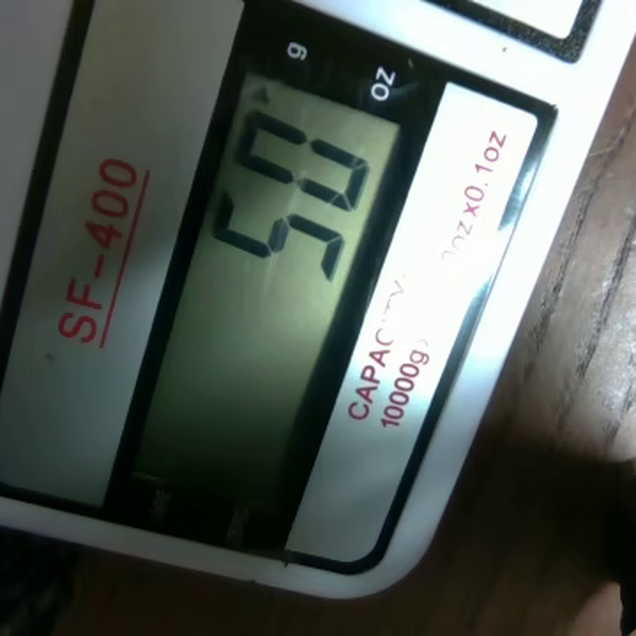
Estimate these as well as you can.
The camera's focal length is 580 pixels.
Measured end to end, the display near (306,151) is approximately 5.3 cm.
Side to side, the width of the display near (306,151) is about 1.9 cm.
Between the display near (306,151) and the scale near (174,219), the distance is 1.8 cm.
The display near (306,151) lies at roughly 7.0 cm from the camera.
